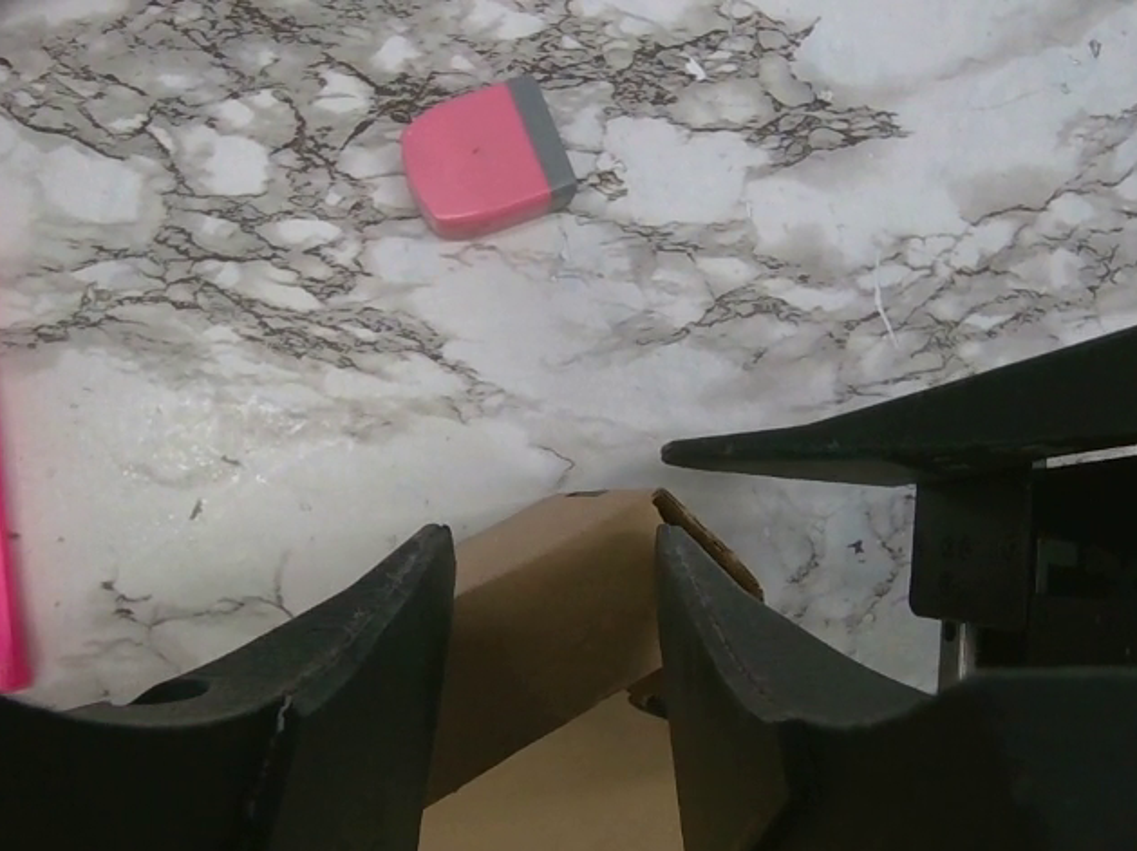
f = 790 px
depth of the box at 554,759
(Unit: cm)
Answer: That's 27.8 cm.
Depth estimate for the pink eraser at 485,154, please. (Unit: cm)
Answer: Somewhere near 25.9 cm.
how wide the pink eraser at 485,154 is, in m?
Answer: 0.053 m, roughly.
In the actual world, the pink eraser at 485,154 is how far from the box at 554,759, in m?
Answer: 0.210 m or so.
